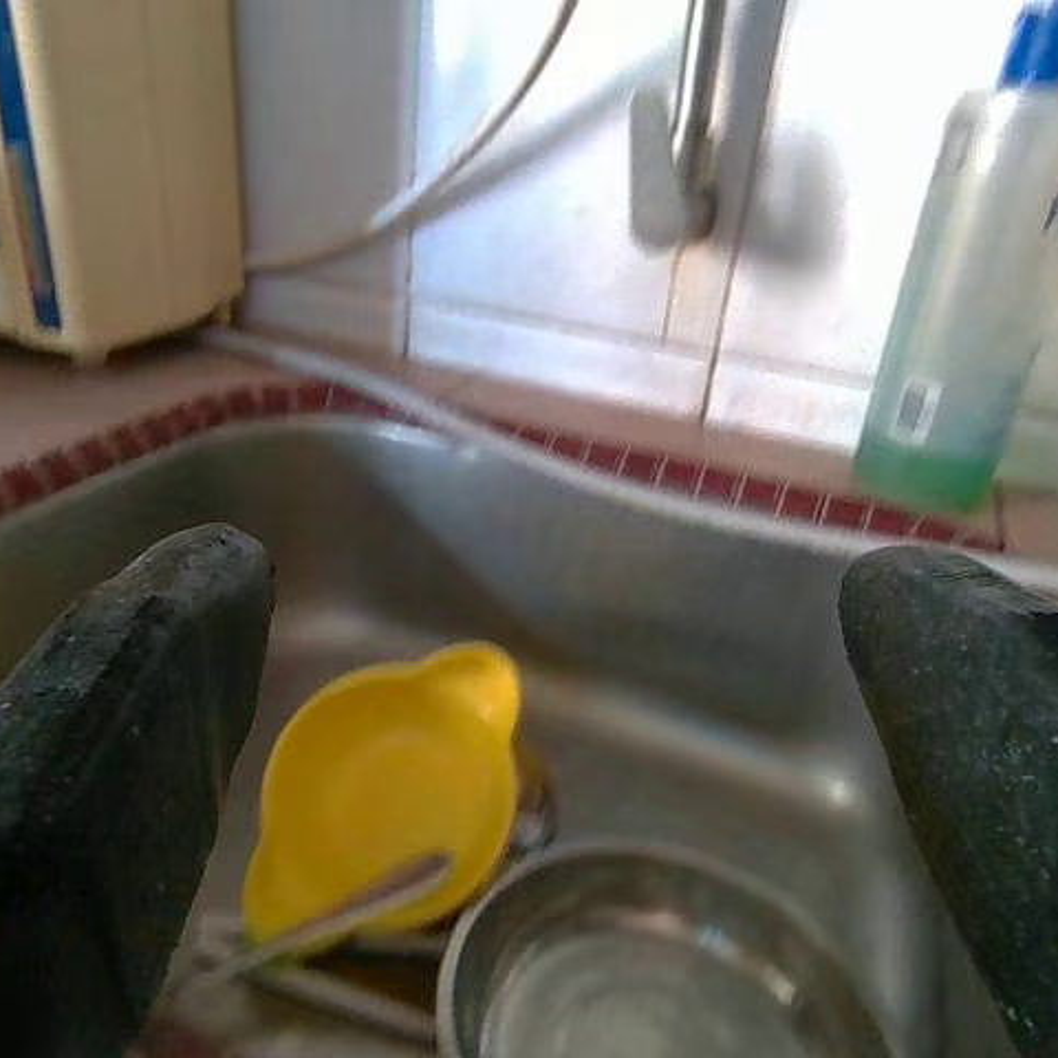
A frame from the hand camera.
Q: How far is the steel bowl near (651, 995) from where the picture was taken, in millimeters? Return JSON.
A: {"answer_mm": 338}
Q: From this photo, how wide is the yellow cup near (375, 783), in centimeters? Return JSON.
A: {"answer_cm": 10.7}
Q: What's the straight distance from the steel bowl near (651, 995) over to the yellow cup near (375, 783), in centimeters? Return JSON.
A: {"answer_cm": 13.7}
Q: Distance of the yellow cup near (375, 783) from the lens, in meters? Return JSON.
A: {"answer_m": 0.380}
